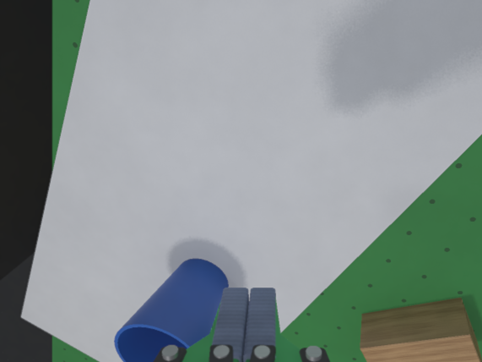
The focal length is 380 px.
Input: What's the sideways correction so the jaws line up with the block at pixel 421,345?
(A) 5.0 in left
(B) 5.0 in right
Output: (B)
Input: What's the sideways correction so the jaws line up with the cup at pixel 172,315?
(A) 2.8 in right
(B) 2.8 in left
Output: (B)
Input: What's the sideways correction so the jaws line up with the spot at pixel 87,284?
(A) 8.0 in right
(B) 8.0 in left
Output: (B)
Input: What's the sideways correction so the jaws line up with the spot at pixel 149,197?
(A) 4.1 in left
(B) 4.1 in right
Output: (A)
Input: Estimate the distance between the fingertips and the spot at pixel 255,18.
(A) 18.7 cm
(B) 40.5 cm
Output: (A)
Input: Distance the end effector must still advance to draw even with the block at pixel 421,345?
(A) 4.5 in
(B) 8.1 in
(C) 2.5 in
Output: (A)
